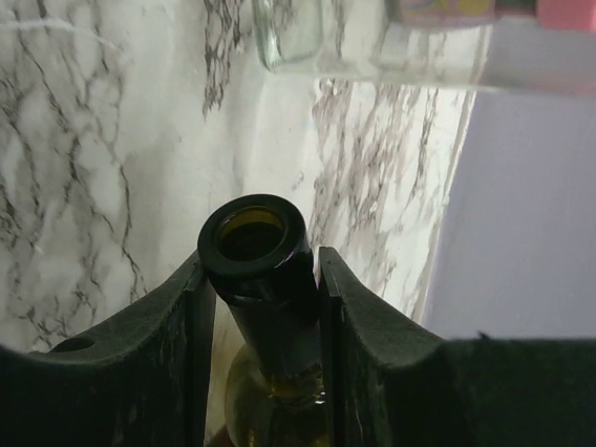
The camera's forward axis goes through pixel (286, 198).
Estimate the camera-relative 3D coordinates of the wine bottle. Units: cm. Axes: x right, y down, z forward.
(-0.2, 4.1, 13.6)
